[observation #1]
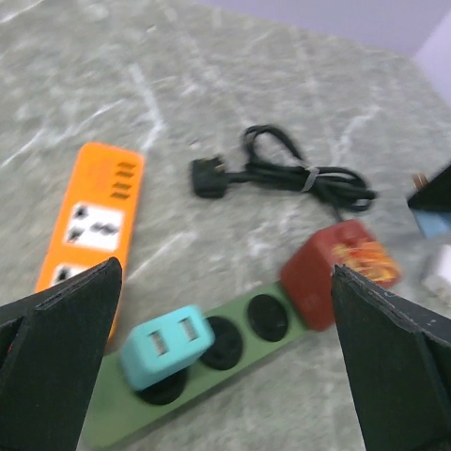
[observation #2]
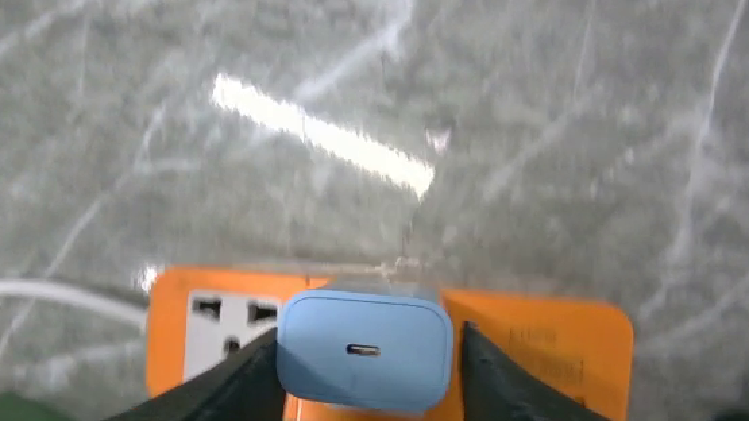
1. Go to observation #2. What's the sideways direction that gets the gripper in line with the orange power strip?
right
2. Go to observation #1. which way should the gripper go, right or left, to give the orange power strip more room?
right
